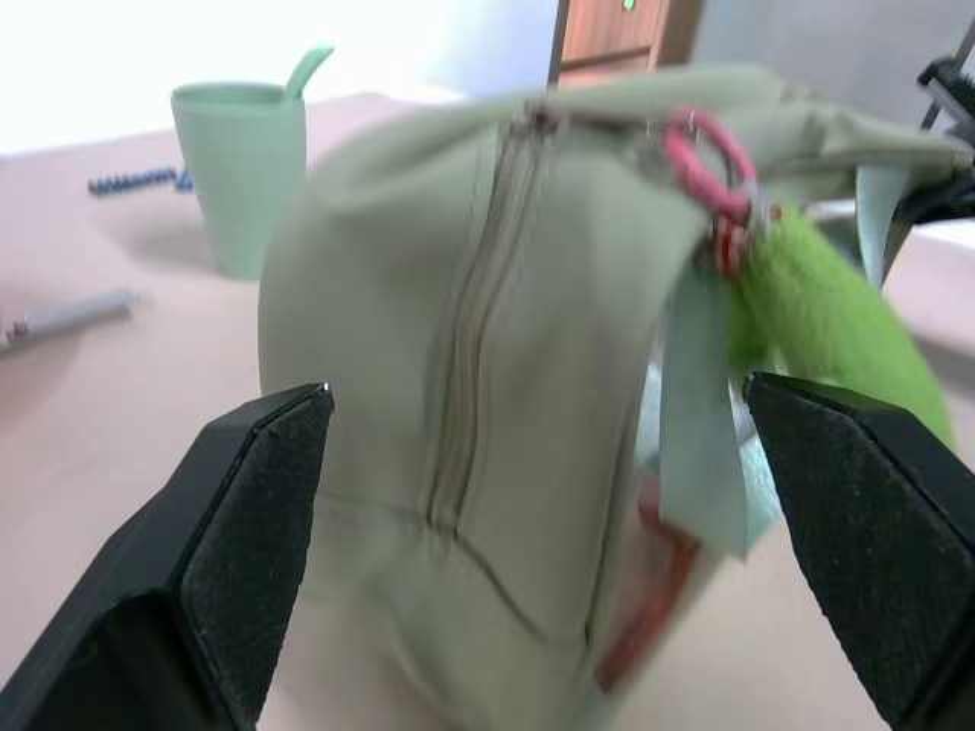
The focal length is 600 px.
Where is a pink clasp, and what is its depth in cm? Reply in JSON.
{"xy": [725, 201], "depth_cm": 10.5}
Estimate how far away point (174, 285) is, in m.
0.36
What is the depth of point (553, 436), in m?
0.11
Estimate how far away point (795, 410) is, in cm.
8.8
